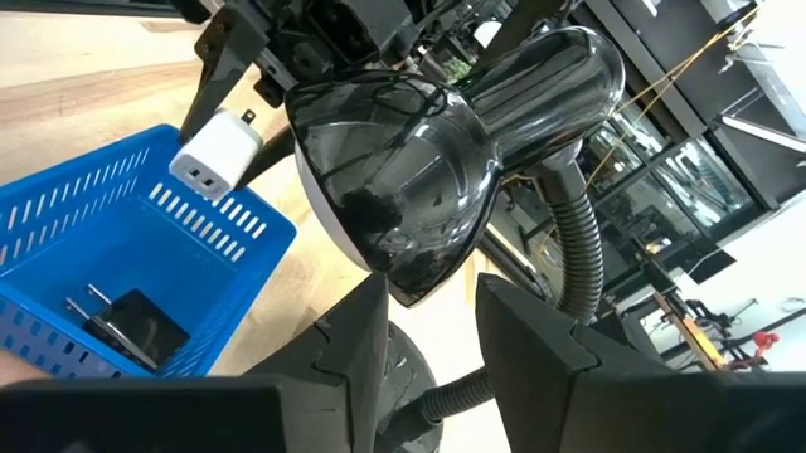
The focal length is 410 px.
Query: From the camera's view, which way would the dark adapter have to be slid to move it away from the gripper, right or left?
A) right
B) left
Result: B) left
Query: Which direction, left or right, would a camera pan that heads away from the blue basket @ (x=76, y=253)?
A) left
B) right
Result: B) right
